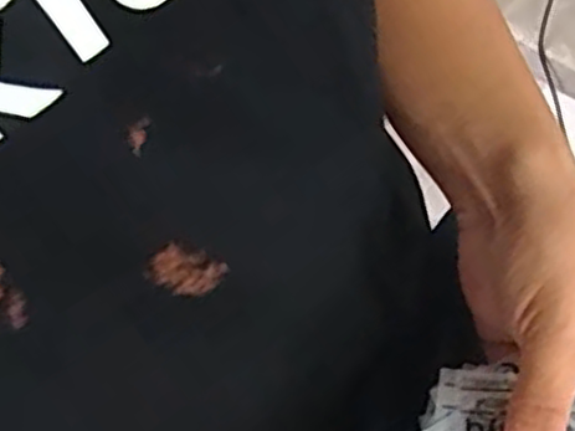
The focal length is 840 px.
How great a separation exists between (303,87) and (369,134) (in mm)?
52

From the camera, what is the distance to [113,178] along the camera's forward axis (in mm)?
232

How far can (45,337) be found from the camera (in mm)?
244

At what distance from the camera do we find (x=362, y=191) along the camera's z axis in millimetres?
325

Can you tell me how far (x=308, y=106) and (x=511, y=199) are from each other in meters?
0.095

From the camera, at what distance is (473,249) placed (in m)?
0.344

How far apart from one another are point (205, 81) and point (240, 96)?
1.6cm

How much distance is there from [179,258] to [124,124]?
45mm

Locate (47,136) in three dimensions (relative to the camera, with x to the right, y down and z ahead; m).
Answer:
(-0.053, -0.019, 0.214)

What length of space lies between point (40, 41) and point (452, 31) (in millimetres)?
196

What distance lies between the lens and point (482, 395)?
32.6 centimetres

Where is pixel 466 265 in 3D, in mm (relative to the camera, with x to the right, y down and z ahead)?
(77, 21, 353)

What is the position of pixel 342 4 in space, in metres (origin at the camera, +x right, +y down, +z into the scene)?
(0.019, -0.071, 0.281)

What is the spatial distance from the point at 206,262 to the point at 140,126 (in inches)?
1.97

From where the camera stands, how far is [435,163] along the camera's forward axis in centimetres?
35.7

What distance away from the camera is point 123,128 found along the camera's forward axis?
230 mm

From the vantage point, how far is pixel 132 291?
25.1 centimetres

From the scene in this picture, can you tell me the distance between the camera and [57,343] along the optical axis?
0.811ft
